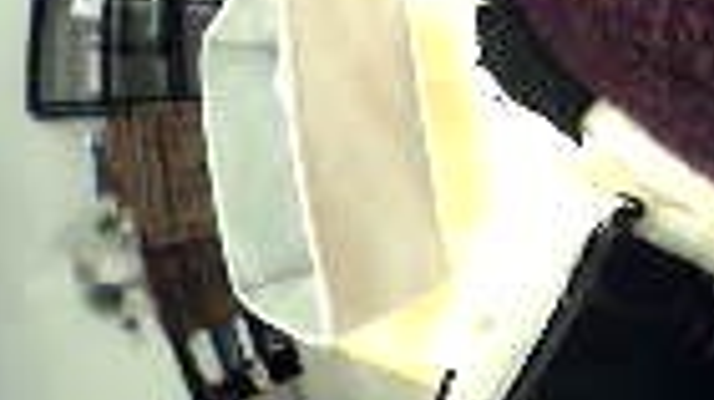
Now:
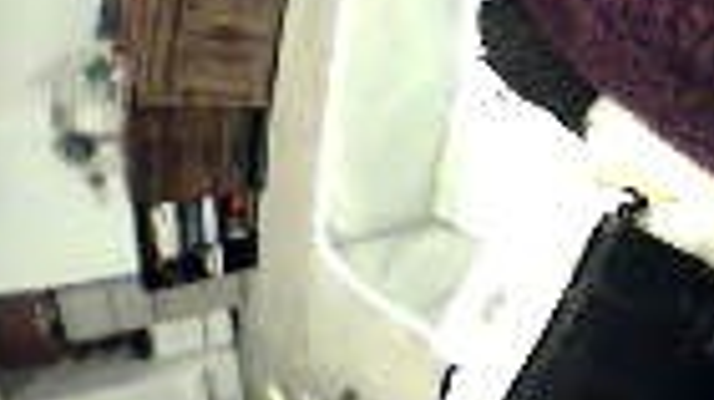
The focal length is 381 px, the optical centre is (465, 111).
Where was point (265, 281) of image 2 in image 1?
[314, 384]
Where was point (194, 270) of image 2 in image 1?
[244, 389]
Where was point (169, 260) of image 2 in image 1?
[216, 384]
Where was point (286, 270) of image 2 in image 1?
[327, 368]
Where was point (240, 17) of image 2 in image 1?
hidden
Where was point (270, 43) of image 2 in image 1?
hidden
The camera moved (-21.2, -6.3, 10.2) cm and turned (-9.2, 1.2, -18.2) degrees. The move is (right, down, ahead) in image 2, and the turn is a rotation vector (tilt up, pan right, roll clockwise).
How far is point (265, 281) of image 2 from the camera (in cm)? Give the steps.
In image 1: (314, 384)
Lens distortion: too large to triangulate
Depth ≈ 230.3 cm
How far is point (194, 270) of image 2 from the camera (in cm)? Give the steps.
In image 1: (244, 389)
Lens distortion: too large to triangulate
Depth ≈ 204.8 cm
